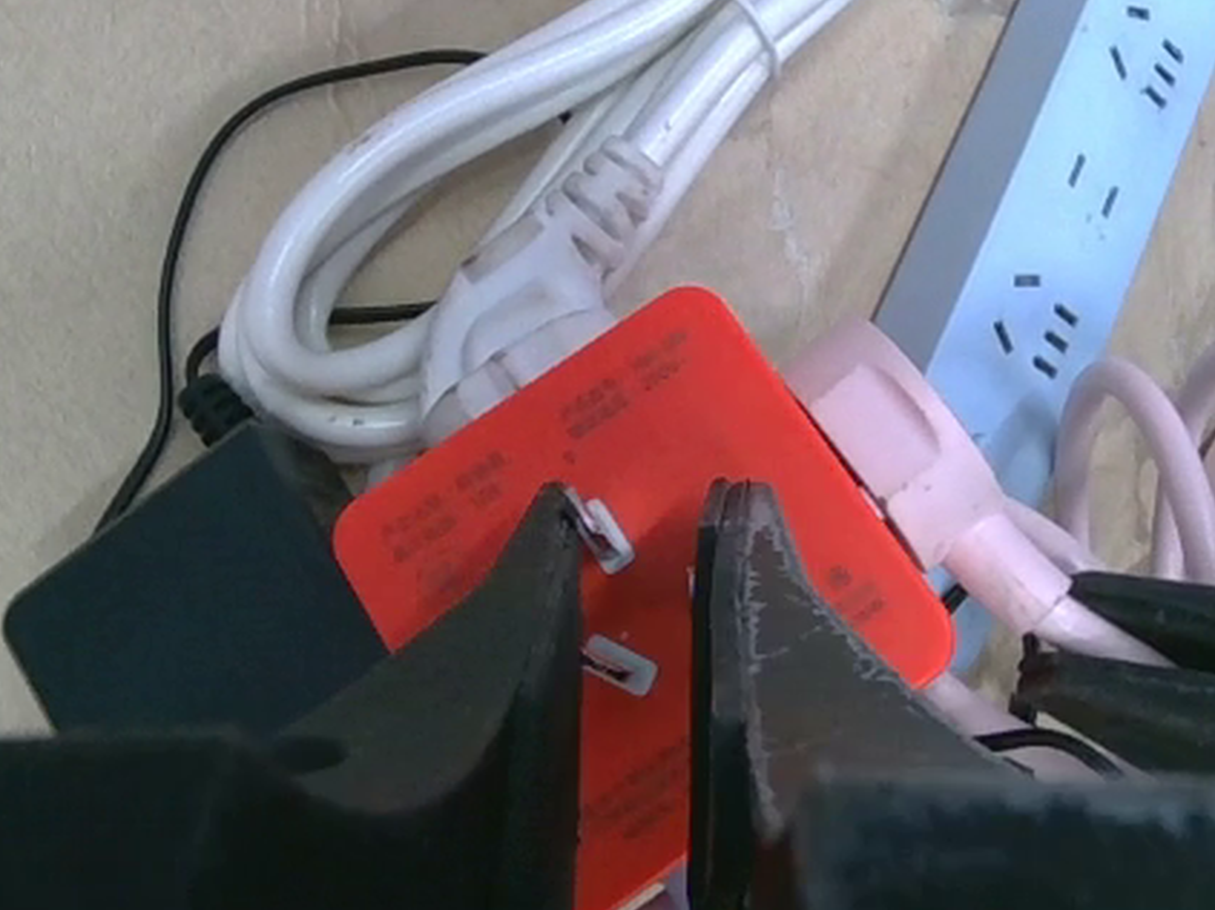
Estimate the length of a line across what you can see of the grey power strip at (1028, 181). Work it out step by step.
Real size ≈ 4.9 cm
Opposite edges: (953, 149), (1151, 233)
Size in pixels = √((1151 − 953)² + (233 − 149)²) = 215 px
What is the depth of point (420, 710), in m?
0.084
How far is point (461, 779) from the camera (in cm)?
6.9
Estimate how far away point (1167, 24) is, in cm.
28.4
